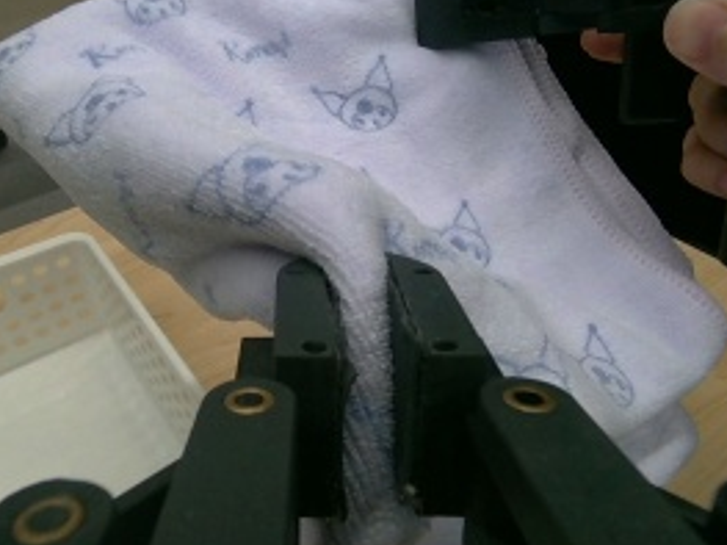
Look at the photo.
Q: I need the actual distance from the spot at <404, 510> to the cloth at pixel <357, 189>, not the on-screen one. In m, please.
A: approx. 0.060 m
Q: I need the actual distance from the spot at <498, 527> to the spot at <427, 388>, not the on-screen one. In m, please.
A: approx. 0.018 m
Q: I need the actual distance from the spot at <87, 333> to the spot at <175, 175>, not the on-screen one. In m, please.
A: approx. 0.347 m
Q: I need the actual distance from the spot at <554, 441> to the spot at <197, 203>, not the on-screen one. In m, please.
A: approx. 0.078 m
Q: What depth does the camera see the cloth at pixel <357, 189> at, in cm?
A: approx. 12.0 cm
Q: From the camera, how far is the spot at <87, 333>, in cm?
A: approx. 41.5 cm
